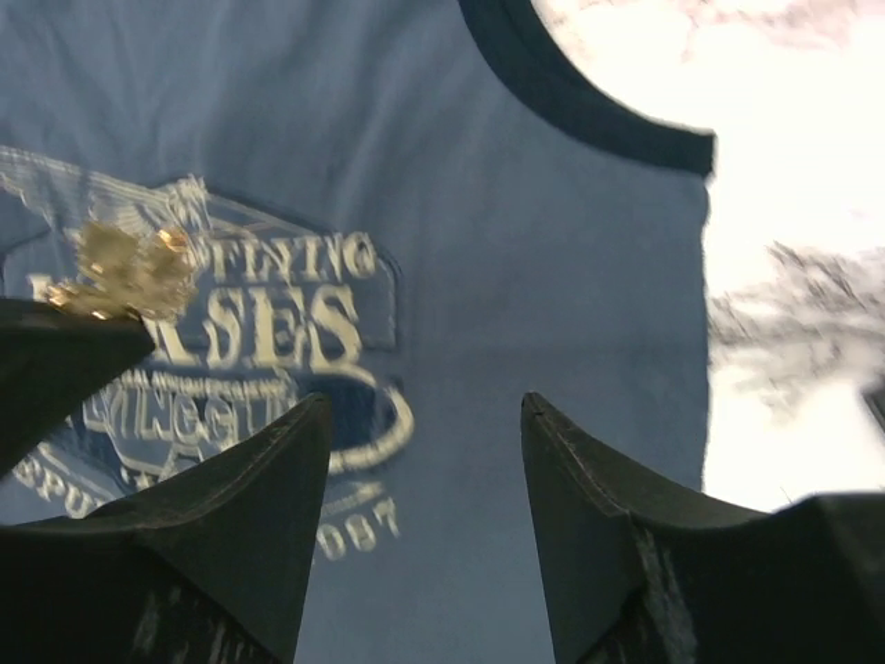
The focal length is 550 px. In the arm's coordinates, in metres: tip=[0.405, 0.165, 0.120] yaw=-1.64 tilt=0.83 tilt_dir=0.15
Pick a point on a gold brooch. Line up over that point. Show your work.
Gold brooch: pixel (140, 275)
Where the gripper would land: (484, 364)
Offset right in the image ≈ -0.095 m
Offset up in the image ≈ 0.038 m
Image right, in the arm's axes = (cos(yaw), sin(yaw)) = (cos(-1.64), sin(-1.64)) = (-0.069, -0.998)
Image up, in the arm's axes = (-sin(yaw), cos(yaw)) = (0.998, -0.069)
Move = offset right * image right + offset up * image up = -0.095 * (-0.069, -0.998) + 0.038 * (0.998, -0.069) = (0.044, 0.092) m
Goal = tip + move = (0.405, 0.165) + (0.044, 0.092) = (0.449, 0.257) m
Length of the move = sqrt(0.044^2 + 0.092^2) = 0.102 m
Already lined up (within 0.02 m)? 0.102 >= 0.02, so no
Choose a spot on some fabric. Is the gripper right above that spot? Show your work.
Fabric: pixel (440, 231)
Where the gripper would land: (484, 364)
Offset right in the image ≈ -0.018 m
Offset up in the image ≈ 0.059 m
Image right, in the arm's axes = (cos(yaw), sin(yaw)) = (cos(-1.64), sin(-1.64)) = (-0.069, -0.998)
Image up, in the arm's axes = (-sin(yaw), cos(yaw)) = (0.998, -0.069)
Move = offset right * image right + offset up * image up = -0.018 * (-0.069, -0.998) + 0.059 * (0.998, -0.069) = (0.060, 0.014) m
Goal = tip + move = (0.405, 0.165) + (0.060, 0.014) = (0.465, 0.179) m
Length of the move = sqrt(0.060^2 + 0.014^2) = 0.062 m
Lined up (within 0.02 m)? 0.062 >= 0.02, so no
